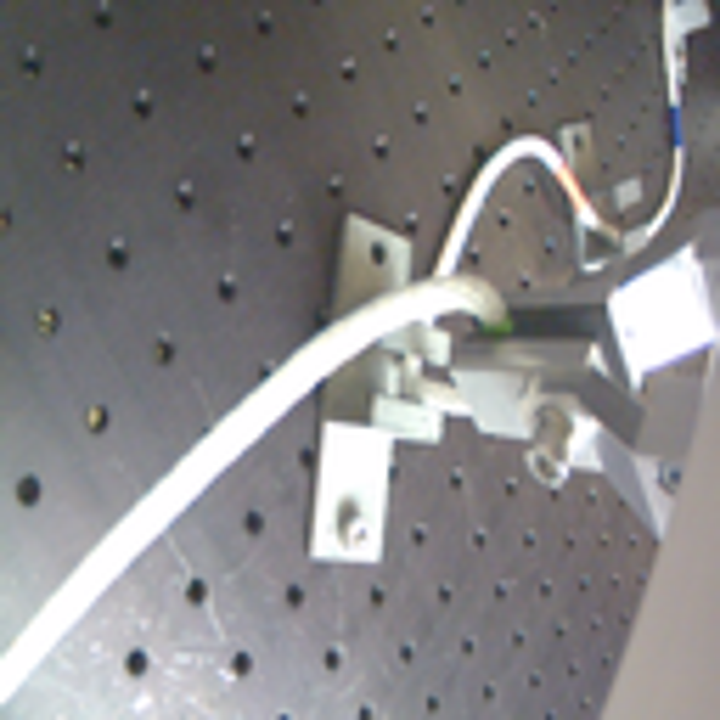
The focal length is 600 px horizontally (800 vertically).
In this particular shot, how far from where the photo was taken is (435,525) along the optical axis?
0.755 feet

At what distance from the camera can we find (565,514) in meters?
0.283

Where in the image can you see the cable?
(312, 379)

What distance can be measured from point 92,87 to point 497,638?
0.746 feet

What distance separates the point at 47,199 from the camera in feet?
0.488

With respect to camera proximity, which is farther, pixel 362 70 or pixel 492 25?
pixel 492 25

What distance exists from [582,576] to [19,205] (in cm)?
28.4

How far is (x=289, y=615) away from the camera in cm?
19.1

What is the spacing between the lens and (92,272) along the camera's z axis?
15.6 cm

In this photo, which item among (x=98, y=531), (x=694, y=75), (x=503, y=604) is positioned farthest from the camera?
(x=694, y=75)

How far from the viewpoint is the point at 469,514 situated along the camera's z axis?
0.241 metres

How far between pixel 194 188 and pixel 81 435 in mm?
65

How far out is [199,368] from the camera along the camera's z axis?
0.574 feet

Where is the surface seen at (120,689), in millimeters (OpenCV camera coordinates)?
(-69, 71, 157)

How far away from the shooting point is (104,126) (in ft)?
0.519

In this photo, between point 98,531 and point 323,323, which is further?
point 323,323

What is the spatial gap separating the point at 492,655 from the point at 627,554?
12.1 cm

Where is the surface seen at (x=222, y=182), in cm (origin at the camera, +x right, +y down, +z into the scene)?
(-4.2, -4.3, 18.0)
